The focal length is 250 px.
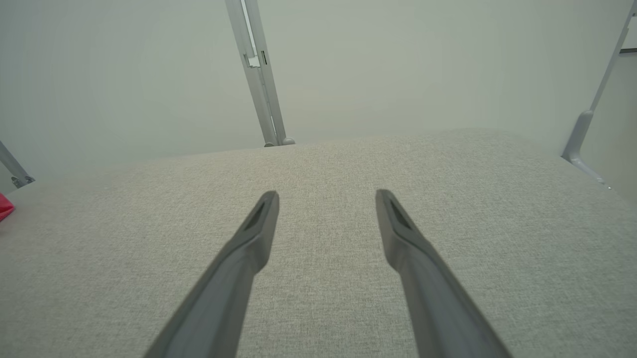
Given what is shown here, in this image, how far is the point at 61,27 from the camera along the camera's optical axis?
2.036 ft

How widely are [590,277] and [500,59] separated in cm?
67.4

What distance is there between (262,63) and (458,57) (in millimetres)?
534

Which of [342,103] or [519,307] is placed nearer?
[519,307]

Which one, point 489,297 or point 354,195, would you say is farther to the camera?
point 354,195

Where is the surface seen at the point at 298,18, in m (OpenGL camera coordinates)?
(-0.050, 0.406, -0.618)

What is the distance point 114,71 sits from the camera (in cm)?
68.7

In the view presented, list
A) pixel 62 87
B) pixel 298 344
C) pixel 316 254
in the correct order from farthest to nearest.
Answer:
pixel 62 87
pixel 316 254
pixel 298 344

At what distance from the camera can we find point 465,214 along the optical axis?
0.25 metres

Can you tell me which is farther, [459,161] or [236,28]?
[236,28]

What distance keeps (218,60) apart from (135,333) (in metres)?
0.67

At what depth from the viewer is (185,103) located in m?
0.74

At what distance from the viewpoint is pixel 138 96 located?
2.381 ft

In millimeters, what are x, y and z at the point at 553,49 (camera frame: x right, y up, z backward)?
(631, 346, -628)

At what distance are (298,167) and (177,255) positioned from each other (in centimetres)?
19.4

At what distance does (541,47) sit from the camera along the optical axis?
24.71 inches

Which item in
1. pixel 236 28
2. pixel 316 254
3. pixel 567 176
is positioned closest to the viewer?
pixel 316 254

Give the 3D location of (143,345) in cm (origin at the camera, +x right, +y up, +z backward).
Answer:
(-13.6, -13.1, -18.5)

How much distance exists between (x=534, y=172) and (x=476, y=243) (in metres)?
0.17

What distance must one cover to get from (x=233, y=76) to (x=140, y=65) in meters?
0.27

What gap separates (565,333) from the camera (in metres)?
0.16

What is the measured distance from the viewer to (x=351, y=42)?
0.64 meters

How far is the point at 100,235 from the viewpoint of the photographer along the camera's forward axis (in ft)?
0.96
